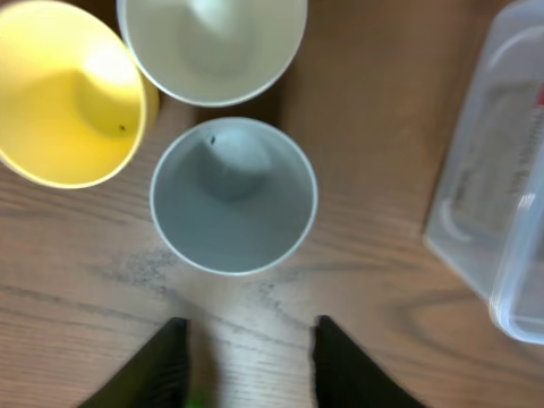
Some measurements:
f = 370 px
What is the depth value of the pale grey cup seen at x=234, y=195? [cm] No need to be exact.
About 26 cm.
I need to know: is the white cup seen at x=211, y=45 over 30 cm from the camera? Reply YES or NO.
NO.
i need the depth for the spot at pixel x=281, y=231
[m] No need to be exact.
About 0.20 m.
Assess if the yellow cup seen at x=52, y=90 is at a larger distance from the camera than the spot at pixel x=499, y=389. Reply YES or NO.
NO.
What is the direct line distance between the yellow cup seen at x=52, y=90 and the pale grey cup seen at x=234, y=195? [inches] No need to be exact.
About 5 in.
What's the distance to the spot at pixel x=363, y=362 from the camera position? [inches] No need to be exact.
About 3 in.
